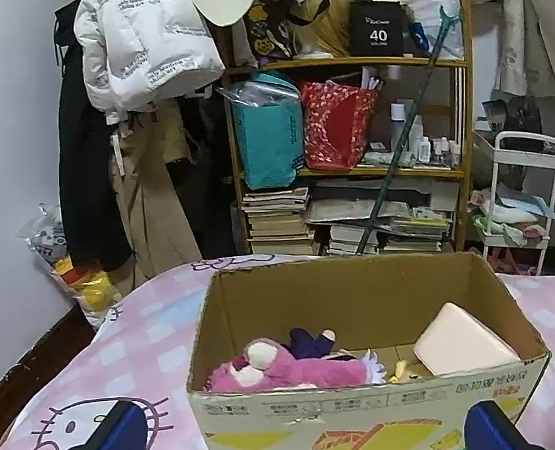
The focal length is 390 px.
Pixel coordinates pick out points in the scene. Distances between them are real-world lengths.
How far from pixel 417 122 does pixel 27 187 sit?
1.201m

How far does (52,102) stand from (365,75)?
97.0cm

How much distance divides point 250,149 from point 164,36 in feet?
1.383

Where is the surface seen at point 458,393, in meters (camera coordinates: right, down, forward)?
(0.115, 0.104, 0.211)

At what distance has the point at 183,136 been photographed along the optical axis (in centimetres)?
114.8

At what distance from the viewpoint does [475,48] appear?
110.3 cm

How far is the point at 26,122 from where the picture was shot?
1.000 m

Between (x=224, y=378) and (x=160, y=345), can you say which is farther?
(x=160, y=345)

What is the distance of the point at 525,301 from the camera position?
435mm

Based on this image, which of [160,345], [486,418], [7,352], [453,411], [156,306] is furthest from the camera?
[7,352]

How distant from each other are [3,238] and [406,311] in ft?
3.635

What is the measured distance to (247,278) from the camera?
33.8 centimetres

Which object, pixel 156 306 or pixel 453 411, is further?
pixel 156 306

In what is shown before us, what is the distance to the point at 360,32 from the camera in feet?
3.182

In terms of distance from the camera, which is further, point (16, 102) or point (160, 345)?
point (16, 102)

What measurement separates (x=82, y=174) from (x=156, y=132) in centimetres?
24.9

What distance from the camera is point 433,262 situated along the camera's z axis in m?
0.333

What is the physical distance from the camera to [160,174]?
1.108 meters

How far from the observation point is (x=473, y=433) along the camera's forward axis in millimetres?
88

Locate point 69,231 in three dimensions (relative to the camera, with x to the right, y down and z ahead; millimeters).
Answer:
(-593, -2, 1002)

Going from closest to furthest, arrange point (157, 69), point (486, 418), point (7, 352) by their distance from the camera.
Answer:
point (486, 418)
point (157, 69)
point (7, 352)

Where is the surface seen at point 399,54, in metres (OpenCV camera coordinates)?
(0.320, -0.485, 0.970)

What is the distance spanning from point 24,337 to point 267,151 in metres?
0.941
